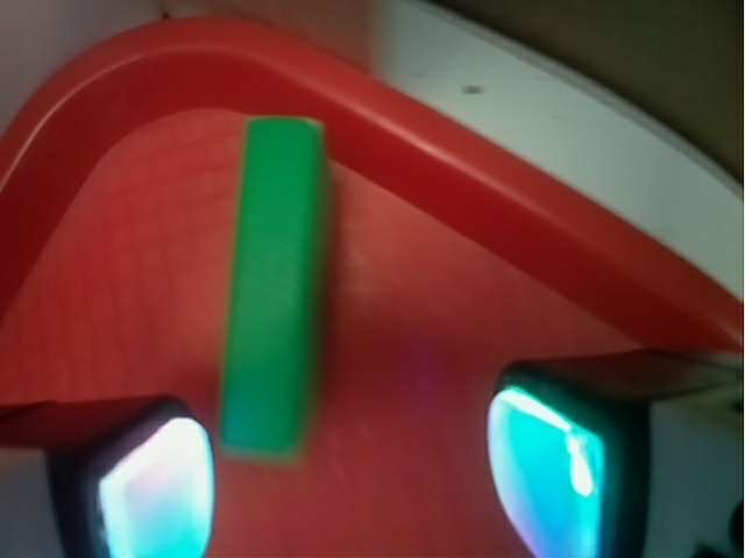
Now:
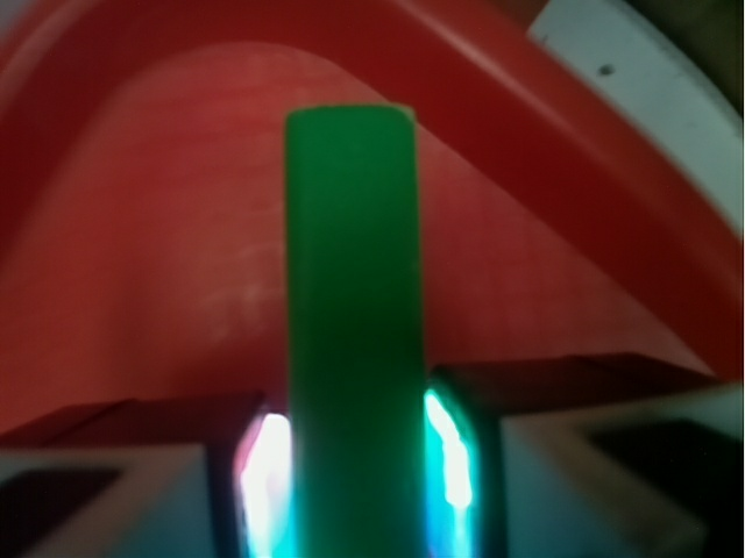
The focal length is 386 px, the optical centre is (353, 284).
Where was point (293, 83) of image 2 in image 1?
[228, 134]
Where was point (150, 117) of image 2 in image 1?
[127, 173]
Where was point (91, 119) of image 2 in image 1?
[84, 178]
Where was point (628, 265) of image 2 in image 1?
[499, 237]
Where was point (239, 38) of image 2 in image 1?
[185, 108]
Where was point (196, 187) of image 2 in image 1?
[163, 220]
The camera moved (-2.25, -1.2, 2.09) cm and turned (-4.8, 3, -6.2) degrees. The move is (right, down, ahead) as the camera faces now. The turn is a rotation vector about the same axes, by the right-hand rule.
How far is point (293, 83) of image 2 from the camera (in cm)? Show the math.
Match in image 1: (228, 134)
Lens distortion: small
Without the rotation = (228, 134) rotated by (4.8, -3, 6.2) degrees = (220, 78)
Disparity in x = 220 - 293 = -73 px
Pixels from centre = 220 - 353 = -133 px
Depth = (focal length * move right - pixels from centre * move ahead) / disparity = (386 * (-2.25) - (-133) * 2.09) / (-73) = (-868.5 - (-277.97)) / (-73) = -590.53 / (-73) = 8.1 cm
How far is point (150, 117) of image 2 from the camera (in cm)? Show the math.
Match in image 1: (127, 173)
Lens distortion: too large to triangulate
Estimated depth: about 7.7 cm
